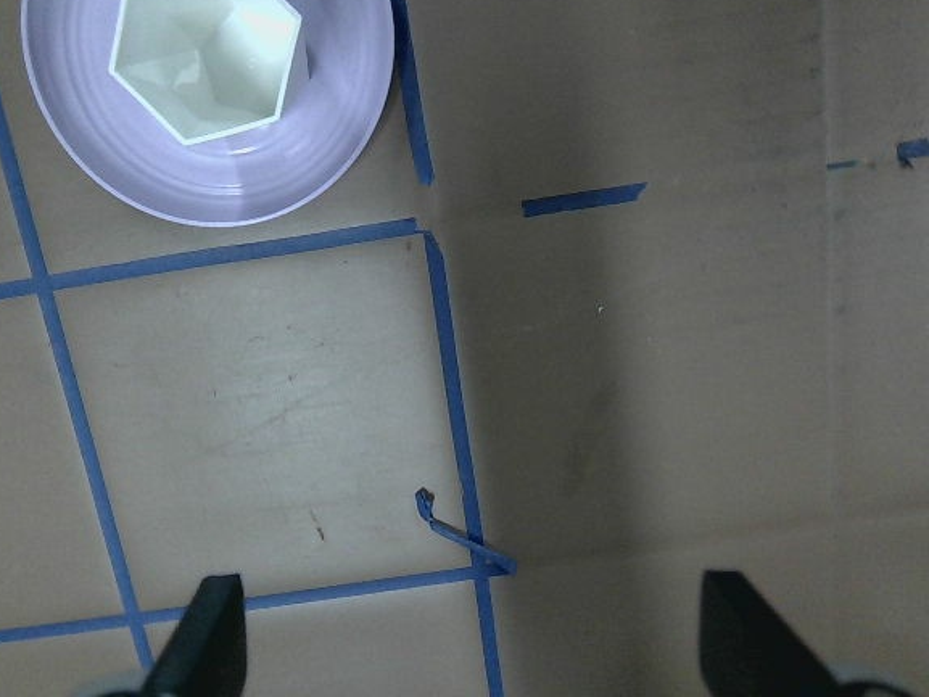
How far does the arm still need to advance before the fingertips are even with the plate near [222, 190]?
A) 0.557 m B) 0.283 m
B
lateral offset of the plate near [222, 190] from the gripper fingers?
A) 0.126 m to the right B) 0.126 m to the left
B
vertical offset of the plate near [222, 190] from the tool axis in the gripper's own frame?
A) 0.099 m up B) 0.099 m down
A
